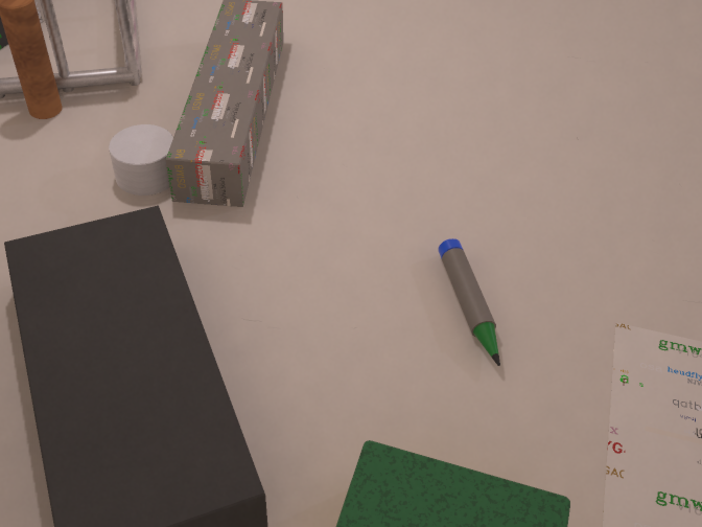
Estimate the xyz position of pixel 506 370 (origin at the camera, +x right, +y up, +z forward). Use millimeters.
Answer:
(84, -58, 446)

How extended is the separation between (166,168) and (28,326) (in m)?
0.153

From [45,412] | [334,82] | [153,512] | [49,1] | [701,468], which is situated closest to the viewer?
[153,512]

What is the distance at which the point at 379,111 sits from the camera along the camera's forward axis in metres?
0.602

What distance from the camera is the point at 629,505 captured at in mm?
394

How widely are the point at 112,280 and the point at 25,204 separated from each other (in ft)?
0.419

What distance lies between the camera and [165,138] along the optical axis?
529 mm

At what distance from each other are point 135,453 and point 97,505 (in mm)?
28

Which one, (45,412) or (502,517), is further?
(45,412)

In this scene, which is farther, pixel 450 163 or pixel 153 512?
pixel 450 163

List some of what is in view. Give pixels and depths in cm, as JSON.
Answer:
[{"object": "box", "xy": [227, 106], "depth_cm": 54.0}, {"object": "cylinder", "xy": [30, 56], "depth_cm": 54.4}, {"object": "marker", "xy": [469, 296], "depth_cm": 46.4}]

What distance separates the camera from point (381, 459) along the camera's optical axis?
36.3 cm

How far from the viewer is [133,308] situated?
1.379 feet

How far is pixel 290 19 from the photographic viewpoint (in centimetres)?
68.5

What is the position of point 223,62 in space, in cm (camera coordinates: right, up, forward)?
(-8.9, 14.0, 57.5)

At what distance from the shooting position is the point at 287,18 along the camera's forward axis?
2.251ft

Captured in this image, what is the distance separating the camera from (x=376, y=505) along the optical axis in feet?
1.140

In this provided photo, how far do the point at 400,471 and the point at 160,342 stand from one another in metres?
0.135
